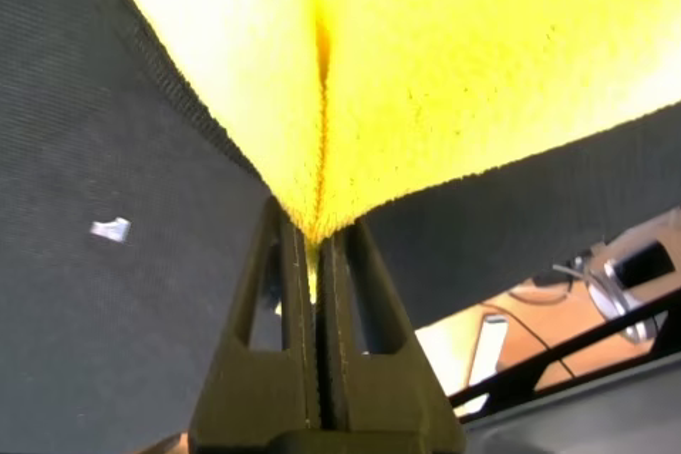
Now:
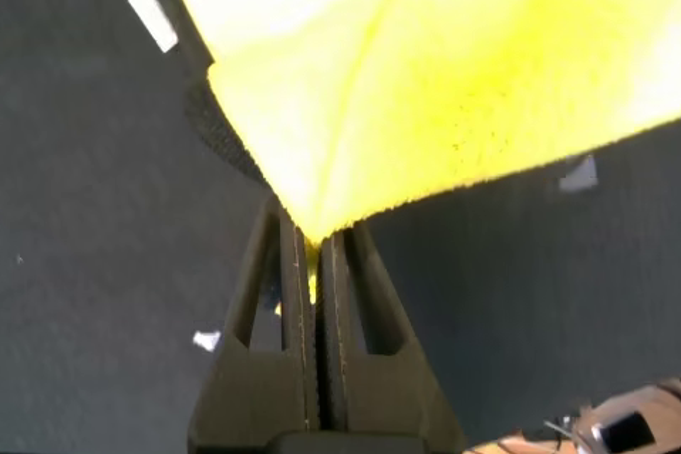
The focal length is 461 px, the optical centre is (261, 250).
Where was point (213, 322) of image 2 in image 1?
[110, 206]
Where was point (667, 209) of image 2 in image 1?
out of view
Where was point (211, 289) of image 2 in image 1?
[93, 163]
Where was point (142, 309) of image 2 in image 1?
[17, 202]
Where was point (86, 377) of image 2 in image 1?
out of view
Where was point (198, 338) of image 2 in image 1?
[97, 228]
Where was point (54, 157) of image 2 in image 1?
out of view
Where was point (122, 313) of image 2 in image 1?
out of view
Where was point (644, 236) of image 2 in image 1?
out of view
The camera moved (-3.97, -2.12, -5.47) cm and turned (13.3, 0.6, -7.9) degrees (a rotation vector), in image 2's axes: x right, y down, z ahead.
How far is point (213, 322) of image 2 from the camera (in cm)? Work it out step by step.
In image 1: (110, 206)
Lens distortion: small
Corrected for the turn = (110, 206) rotated by (-13.3, -0.6, 7.9) degrees = (105, 292)
Parallax in x = 105 − 213 = -108 px
Pixels from centre = 105 − 261 = -156 px
Depth = (focal length × move right − pixels from centre × move ahead) / parallax = (461 × (-3.97) − (-156) × (-5.47)) / (-108) = (-1830.17 − 853.32) / (-108) = -2683.49 / (-108) = 24.8 cm
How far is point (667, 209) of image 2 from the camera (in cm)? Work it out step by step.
In image 1: out of view, so can't triangulate
Depth by eye ≈ 21.1 cm
